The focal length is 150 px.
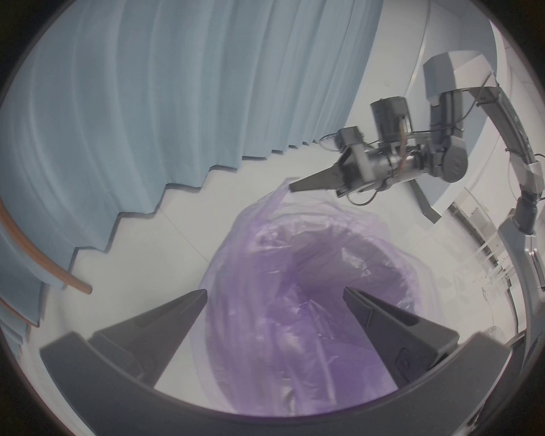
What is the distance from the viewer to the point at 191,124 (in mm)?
319

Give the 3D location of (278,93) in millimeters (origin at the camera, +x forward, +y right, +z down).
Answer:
(513, 25, -533)

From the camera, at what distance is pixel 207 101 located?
36.8cm

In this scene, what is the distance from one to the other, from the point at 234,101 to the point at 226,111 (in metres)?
0.04

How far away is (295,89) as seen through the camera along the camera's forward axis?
593 mm

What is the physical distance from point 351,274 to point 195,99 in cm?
48.9

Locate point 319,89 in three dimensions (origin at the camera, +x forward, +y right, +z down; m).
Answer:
(0.742, 0.309, -0.841)

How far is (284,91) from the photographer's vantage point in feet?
1.70

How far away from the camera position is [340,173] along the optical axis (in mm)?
170

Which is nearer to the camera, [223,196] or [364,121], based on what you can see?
[223,196]

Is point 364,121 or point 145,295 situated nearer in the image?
point 145,295

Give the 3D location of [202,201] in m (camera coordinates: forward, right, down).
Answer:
(0.475, -0.238, -0.057)

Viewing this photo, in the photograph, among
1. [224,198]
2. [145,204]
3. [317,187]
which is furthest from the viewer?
[224,198]

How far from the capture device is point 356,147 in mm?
141

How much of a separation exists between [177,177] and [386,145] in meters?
0.55

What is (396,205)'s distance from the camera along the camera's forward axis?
0.80 meters

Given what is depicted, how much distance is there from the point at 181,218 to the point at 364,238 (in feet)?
1.53

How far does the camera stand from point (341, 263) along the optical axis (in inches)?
7.39

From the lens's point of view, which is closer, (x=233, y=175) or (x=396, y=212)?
(x=233, y=175)

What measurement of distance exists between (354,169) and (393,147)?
0.08 m

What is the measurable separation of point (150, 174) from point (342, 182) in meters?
0.46

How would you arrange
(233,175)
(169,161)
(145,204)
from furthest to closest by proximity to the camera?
(233,175) > (169,161) > (145,204)

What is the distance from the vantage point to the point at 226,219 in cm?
44.6
